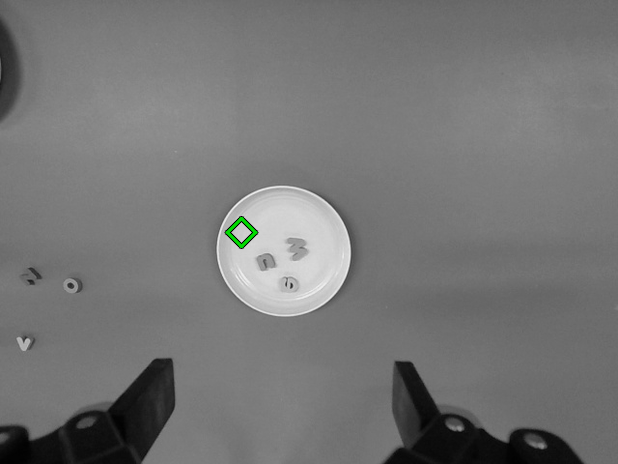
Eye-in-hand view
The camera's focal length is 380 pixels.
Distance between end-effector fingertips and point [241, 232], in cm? 41.7 centimeters.
